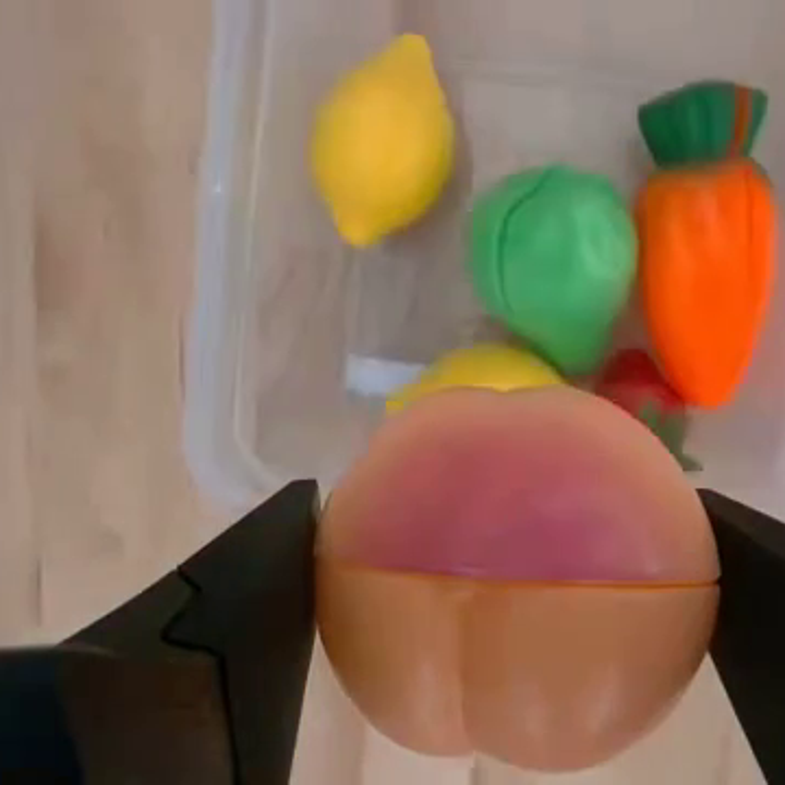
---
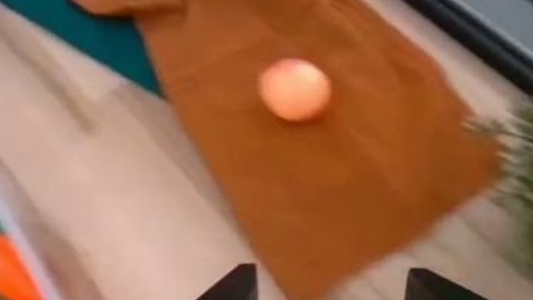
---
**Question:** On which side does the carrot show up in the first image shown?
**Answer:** Right.

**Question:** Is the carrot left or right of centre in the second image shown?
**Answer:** Left.

